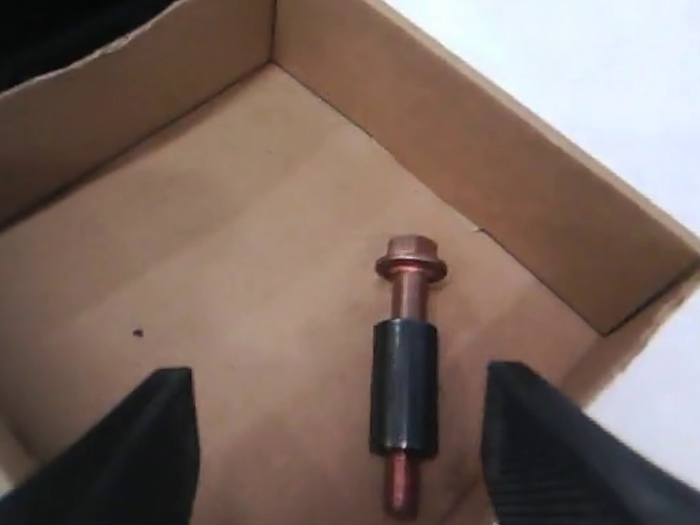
Q1. Camera-to-surface at (449, 241) range? (Unit: centimetres) Roughly is fine. Tell me briefly.
A1. That's 21 centimeters.

Q2. What's farther from the viewpoint: the surface at (260, 230) or the surface at (8, 97)? Tell me briefly.
A2. The surface at (260, 230) is further.

Q3. What's the camera's distance to the surface at (268, 464)? (Unit: centimetres) Roughly is fine. Tell me briefly.
A3. The camera is 17 centimeters from the surface at (268, 464).

Q4. Less than 50 centimeters from the camera: is that where the surface at (416, 142) is? True or false?
A4. true

Q5. checking depth order, the surface at (179, 472) or the surface at (406, 230) nearer the camera? Tell me briefly.
A5. The surface at (179, 472) is closer.

Q6. How distant is the surface at (179, 472) from the surface at (260, 230)? (Unit: centimetres) Roughly is fine. Tell me briefly.
A6. Somewhere around 10 centimeters.

